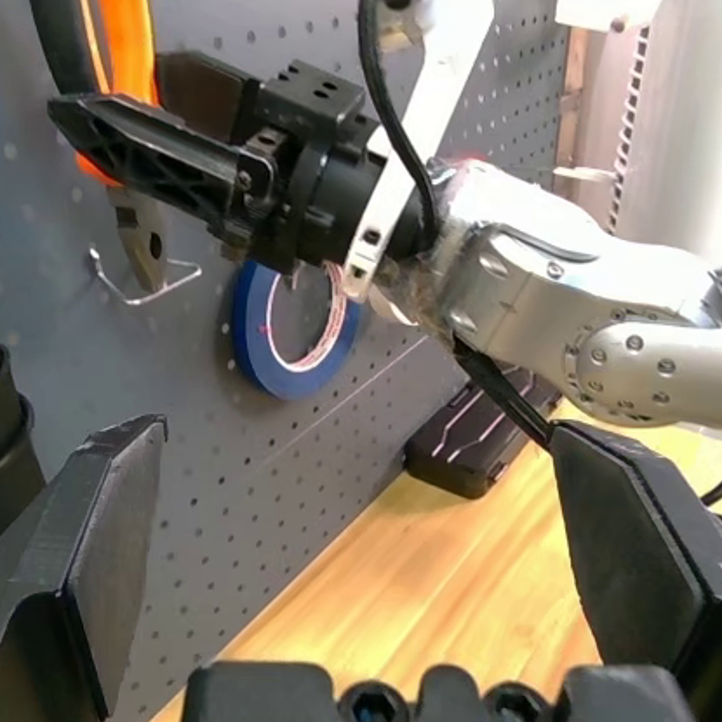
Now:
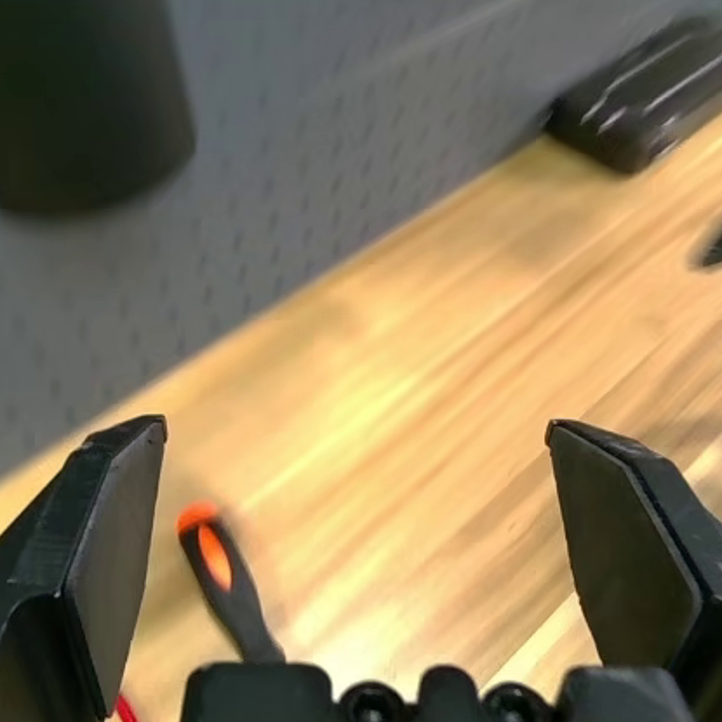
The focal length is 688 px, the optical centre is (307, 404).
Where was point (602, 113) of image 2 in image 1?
[447, 446]
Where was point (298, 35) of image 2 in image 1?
[191, 473]
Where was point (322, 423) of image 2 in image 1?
out of view
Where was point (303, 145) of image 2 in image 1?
[206, 542]
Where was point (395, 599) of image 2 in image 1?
out of view
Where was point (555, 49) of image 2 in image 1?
[397, 413]
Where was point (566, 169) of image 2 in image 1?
[428, 498]
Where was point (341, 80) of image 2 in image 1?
[230, 490]
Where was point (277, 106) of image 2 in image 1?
[181, 524]
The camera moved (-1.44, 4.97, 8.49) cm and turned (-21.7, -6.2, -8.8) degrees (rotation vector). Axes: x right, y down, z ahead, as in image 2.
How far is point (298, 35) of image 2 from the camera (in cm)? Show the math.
In image 1: (191, 473)
Lens distortion: small
With the camera's turn undone = (191, 473) rotated by (21.7, 6.2, 8.8) degrees = (275, 195)
Shift in y = 195 - 35 = 160 px
Pixels from centre = 195 - 404 = -209 px
Depth = (focal length * move down - pixels from centre * move ahead) / shift = (688 * 4.97 - (-209) * 8.49) / 160 = (3419.36 - (-1774.41)) / 160 = 5193.77 / 160 = 32.5 cm
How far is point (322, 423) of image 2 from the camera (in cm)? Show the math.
In image 1: out of view, so can't triangulate
Depth ≈ 37.9 cm
